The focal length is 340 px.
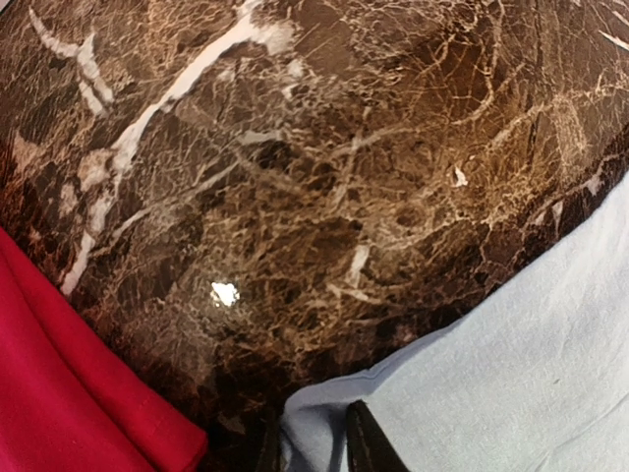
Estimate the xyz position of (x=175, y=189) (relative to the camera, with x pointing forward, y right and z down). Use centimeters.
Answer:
(8.8, -3.6, -1.3)

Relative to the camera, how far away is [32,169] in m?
0.087

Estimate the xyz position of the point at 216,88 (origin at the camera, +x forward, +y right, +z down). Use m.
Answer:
(0.086, -0.025, -0.041)

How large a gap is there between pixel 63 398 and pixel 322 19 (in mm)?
133

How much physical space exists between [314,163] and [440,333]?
61 mm

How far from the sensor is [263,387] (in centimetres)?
9.4

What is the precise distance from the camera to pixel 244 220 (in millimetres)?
89

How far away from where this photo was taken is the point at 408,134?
8.8cm

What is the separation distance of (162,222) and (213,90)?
0.130 feet

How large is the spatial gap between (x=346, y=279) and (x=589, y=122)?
0.347 feet

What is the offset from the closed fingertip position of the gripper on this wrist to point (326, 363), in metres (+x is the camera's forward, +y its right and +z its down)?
(0.001, 0.004, -0.018)

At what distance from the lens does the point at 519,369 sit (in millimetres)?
85

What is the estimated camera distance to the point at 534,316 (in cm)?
8.4

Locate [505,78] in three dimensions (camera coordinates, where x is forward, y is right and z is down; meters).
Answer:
(0.086, 0.063, -0.050)

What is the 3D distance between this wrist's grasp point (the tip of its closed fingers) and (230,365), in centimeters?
3.0

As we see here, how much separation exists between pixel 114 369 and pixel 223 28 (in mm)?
106

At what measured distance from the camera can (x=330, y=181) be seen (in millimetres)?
89

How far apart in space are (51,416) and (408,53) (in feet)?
0.495

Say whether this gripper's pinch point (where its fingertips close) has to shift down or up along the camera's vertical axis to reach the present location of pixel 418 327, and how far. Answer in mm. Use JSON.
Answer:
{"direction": "up", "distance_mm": 28}

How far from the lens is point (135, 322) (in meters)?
0.092

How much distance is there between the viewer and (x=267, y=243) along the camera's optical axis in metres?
0.090

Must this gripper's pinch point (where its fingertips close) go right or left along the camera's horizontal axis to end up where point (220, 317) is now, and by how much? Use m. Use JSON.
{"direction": "left", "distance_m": 0.027}
